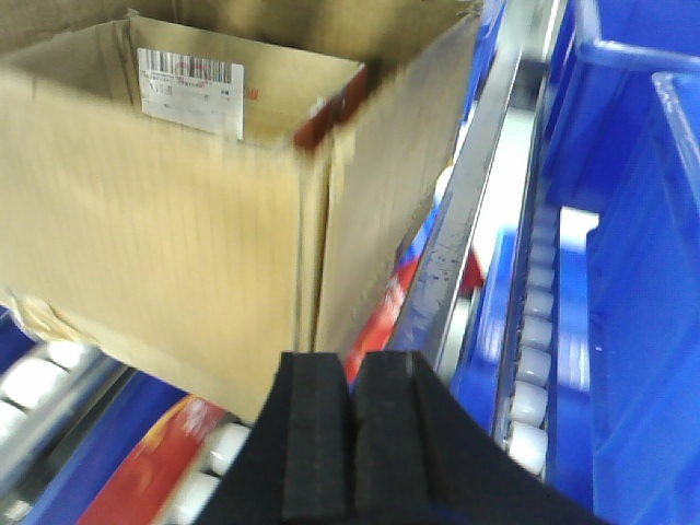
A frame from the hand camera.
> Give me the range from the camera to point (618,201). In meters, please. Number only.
0.473
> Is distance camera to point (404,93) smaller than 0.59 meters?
Yep.
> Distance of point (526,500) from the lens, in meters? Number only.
0.068
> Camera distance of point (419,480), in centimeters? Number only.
7.7
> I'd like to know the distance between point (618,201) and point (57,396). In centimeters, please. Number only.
46.7
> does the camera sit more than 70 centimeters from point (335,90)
Nope.
